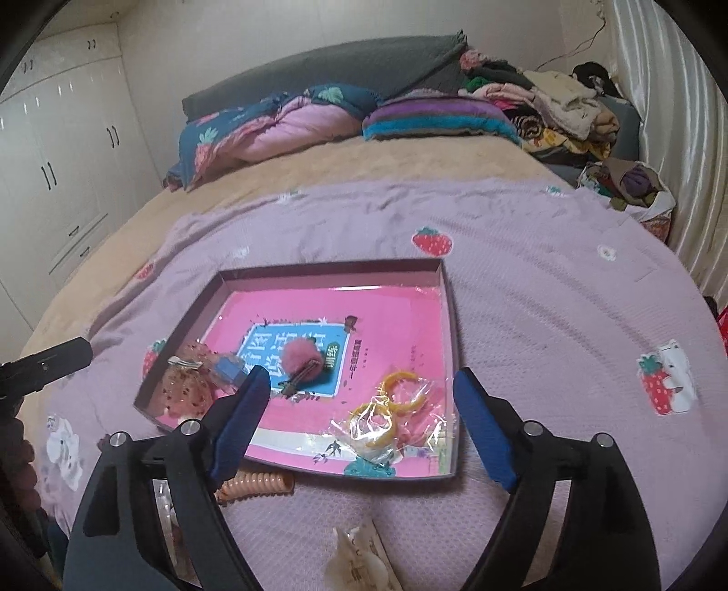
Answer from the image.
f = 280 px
What is the depth separation between the spot at <553, 345> and the spot at <462, 271>, the farther of the two?
A: 0.048 metres B: 0.203 metres C: 0.099 metres D: 0.417 metres
Answer:
C
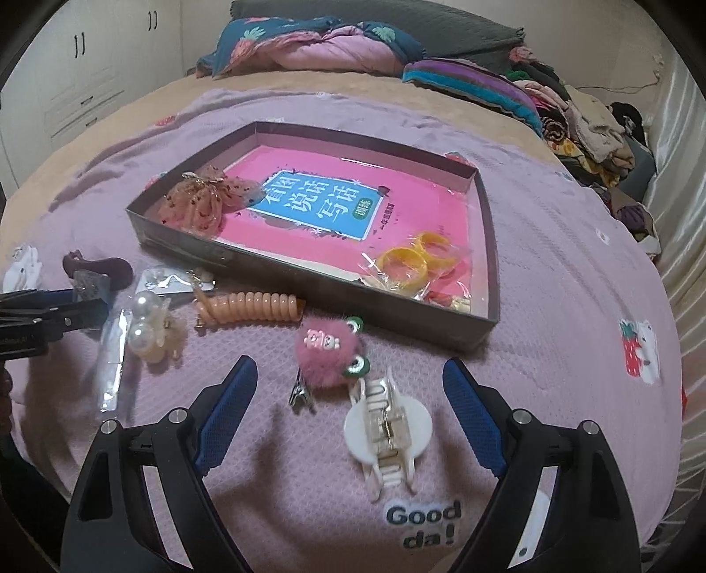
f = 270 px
What is the depth separation between the spot at <289, 412> and the spot at <417, 368>, the farther of the two?
A: 0.010 metres B: 0.022 metres
Answer:
B
